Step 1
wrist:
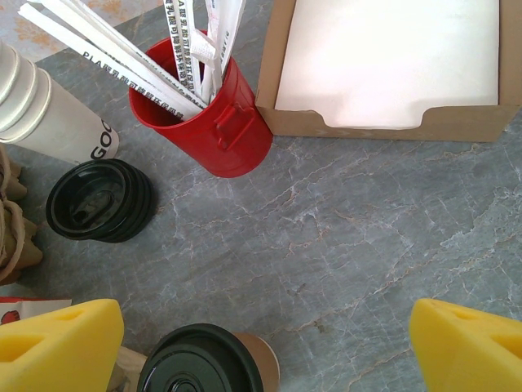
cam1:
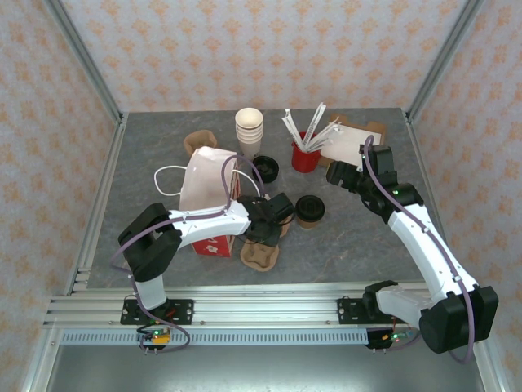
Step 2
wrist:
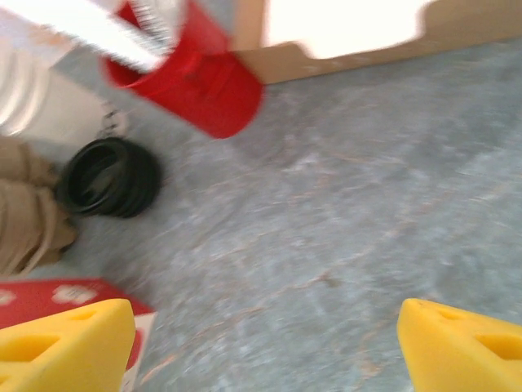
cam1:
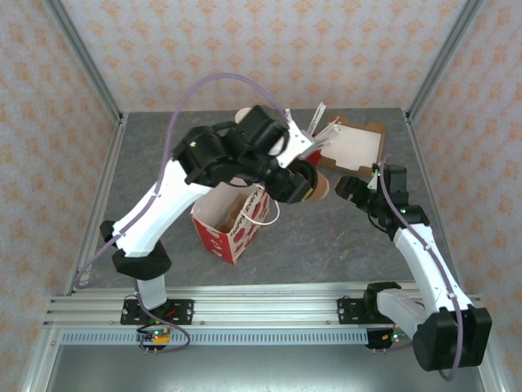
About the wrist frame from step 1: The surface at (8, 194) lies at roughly 16.7 inches from the camera.
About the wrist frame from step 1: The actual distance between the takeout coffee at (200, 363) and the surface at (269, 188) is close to 7.1 inches.
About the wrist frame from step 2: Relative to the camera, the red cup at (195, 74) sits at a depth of 9.5 inches.
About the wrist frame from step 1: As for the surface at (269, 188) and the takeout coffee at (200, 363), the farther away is the surface at (269, 188).
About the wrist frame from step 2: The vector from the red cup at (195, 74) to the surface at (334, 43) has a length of 4.8 inches.
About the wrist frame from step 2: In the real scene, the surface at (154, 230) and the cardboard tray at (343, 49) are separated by 10.5 inches, point to point.
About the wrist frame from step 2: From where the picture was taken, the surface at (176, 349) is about 12.2 inches away.
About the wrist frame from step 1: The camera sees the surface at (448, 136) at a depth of 10.9 inches.
